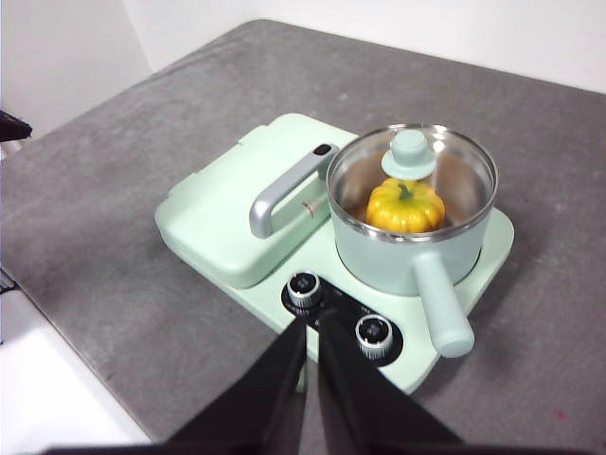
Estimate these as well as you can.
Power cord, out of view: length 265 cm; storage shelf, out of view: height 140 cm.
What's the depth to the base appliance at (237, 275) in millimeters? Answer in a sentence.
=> The base appliance at (237, 275) lies at roughly 436 mm from the camera.
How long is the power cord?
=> 265 cm
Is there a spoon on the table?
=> No, no spoon is visible.
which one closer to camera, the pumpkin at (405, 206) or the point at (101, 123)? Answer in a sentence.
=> For the pumpkin at (405, 206) versus the point at (101, 123), closer to the camera is the pumpkin at (405, 206).
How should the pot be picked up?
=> Grip its long side handle and keep it level.
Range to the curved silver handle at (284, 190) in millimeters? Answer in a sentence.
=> The camera is separated from the curved silver handle at (284, 190) by 451 mm.
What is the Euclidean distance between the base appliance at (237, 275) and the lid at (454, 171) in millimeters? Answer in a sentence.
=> The Euclidean distance from the base appliance at (237, 275) to the lid at (454, 171) measures 243 mm.
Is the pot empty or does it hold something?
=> The pot has something yellow in it.
